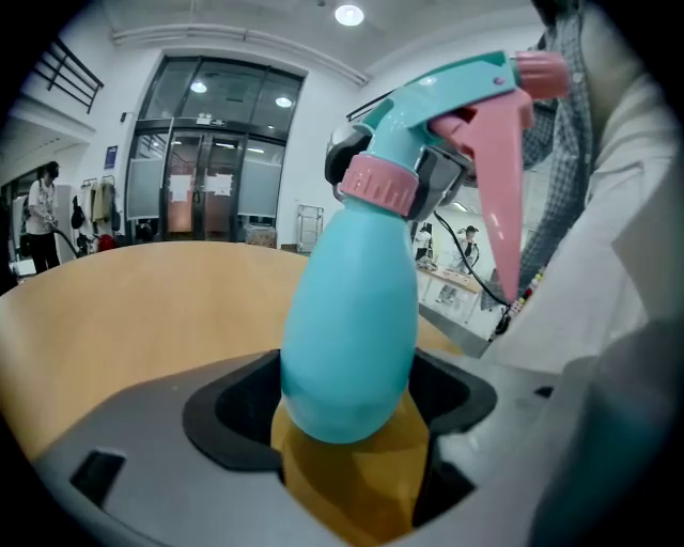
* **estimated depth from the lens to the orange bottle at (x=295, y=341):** no orange bottle visible
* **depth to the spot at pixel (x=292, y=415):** 9.2 cm
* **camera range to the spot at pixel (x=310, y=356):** 7.8 cm
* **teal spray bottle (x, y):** (x=353, y=322)
